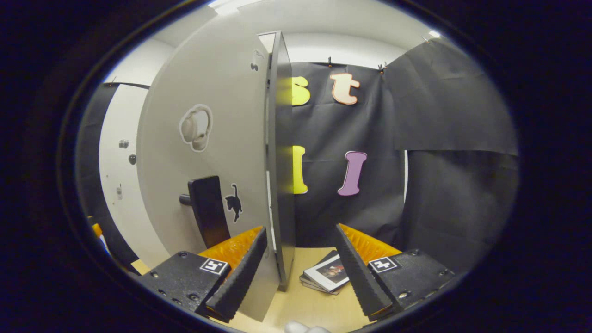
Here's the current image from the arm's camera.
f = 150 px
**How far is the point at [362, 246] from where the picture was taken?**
9.6cm

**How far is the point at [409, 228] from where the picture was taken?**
64.9cm

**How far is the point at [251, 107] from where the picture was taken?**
23.3cm

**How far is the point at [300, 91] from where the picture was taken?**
81.5cm

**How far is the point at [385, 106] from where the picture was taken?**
76.9cm

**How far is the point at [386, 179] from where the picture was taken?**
81.5cm

